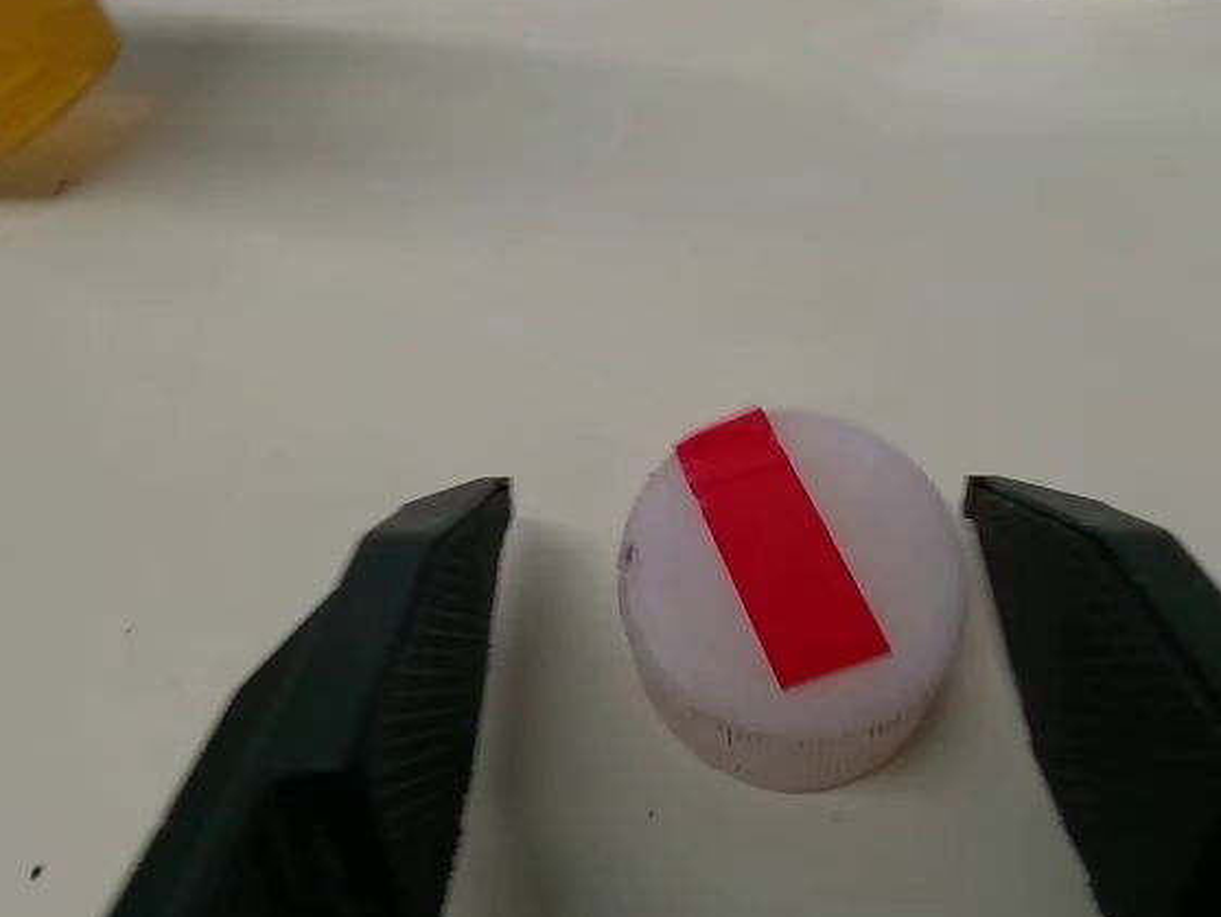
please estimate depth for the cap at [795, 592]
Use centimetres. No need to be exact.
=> 8 centimetres or so.
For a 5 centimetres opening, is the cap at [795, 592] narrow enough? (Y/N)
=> Y
